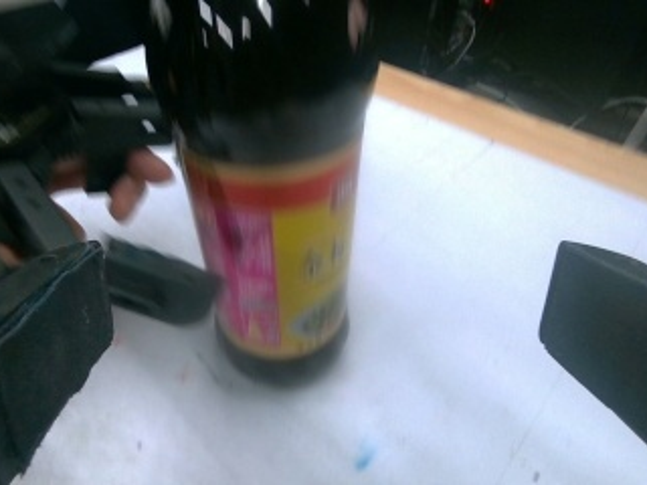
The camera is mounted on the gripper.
Camera distance of the bottle @ (275, 190) (cm)? Round it. Spell it out.
thirteen centimetres
Depth reading at the surface at (154, 55) (cm)? Round it. Spell it out.
eleven centimetres
What depth would a depth sensor at the camera report for the surface at (320, 233) (cm)? Round it. Spell it out.
fifteen centimetres
camera to the surface at (413, 445) distance pls
Give it in cm. Round it. Spell it out.
twenty centimetres
